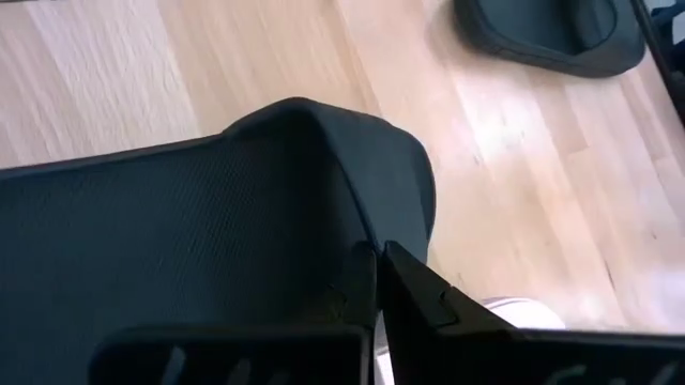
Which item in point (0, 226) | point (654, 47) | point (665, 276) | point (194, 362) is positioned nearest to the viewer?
point (194, 362)

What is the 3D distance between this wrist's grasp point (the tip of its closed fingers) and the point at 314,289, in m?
0.077

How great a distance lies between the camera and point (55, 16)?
7.29 inches

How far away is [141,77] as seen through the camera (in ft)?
0.632

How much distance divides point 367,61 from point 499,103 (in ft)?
0.446

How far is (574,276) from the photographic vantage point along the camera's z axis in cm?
31.2

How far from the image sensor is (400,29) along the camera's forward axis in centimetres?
30.2

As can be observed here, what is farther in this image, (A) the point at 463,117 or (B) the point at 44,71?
(A) the point at 463,117

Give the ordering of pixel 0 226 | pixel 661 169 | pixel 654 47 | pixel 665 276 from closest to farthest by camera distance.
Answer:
1. pixel 0 226
2. pixel 665 276
3. pixel 661 169
4. pixel 654 47

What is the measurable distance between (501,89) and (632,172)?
7.36 inches

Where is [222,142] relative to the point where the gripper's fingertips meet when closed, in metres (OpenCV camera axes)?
(-0.074, -0.047, 0.070)

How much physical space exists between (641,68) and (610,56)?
5.35 inches

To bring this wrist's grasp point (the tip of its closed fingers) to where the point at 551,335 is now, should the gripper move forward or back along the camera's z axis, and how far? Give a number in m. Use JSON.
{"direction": "back", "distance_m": 0.075}

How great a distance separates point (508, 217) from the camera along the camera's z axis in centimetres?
30.0

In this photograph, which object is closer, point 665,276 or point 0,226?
point 0,226

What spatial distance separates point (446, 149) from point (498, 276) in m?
0.113

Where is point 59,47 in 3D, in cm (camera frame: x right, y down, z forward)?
(-15.2, -7.9, 18.2)

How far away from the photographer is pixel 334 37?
27.7 centimetres

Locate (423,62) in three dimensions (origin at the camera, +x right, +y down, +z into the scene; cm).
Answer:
(6.8, -11.7, 30.3)

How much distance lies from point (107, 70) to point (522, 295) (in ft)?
1.092

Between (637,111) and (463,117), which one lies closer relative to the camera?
(463,117)

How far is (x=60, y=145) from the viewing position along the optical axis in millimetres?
166

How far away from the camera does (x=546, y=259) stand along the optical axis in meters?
0.305

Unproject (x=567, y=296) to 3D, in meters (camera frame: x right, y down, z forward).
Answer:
(0.197, 0.089, 0.305)

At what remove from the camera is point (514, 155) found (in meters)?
0.318

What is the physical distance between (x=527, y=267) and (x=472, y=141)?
11.8 cm

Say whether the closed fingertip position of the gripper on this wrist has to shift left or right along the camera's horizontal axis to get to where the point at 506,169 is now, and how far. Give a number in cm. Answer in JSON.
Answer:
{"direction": "right", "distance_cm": 13.5}
